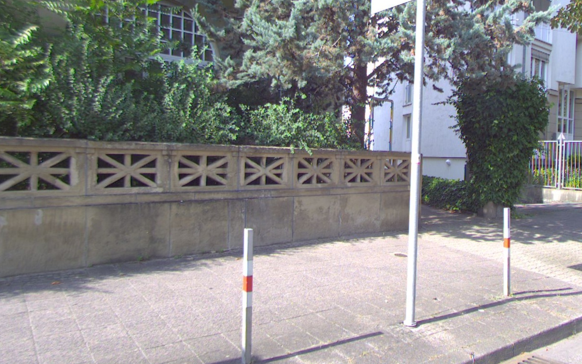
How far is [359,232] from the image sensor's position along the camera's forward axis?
7.90m

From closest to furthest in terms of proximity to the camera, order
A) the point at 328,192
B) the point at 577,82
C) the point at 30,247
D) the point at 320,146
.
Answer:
1. the point at 30,247
2. the point at 328,192
3. the point at 320,146
4. the point at 577,82

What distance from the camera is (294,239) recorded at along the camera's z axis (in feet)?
23.5

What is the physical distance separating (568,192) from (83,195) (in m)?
16.3

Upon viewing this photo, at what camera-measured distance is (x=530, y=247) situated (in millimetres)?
7289

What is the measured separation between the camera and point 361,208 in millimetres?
7937

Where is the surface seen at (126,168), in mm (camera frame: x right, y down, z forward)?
(-1898, -157, 5810)

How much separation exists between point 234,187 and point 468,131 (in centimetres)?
655

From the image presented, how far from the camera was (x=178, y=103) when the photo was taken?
675 centimetres

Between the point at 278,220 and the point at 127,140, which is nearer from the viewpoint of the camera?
the point at 127,140

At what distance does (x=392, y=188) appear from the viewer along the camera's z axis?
8362 mm

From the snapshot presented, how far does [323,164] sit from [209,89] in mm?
2179

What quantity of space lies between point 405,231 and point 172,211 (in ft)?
13.7

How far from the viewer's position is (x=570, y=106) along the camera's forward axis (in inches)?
1028

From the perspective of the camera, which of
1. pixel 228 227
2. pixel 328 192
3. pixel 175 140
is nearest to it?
pixel 175 140

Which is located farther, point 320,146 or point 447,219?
point 447,219

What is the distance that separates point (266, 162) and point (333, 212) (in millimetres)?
1314

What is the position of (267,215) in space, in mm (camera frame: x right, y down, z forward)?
(-318, 463, 6901)

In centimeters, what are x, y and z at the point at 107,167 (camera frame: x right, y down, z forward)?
(-232, -18, 638)

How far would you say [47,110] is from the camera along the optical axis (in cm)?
566

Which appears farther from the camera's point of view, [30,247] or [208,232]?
[208,232]

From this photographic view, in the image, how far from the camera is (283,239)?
708cm

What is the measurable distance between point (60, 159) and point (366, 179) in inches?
180
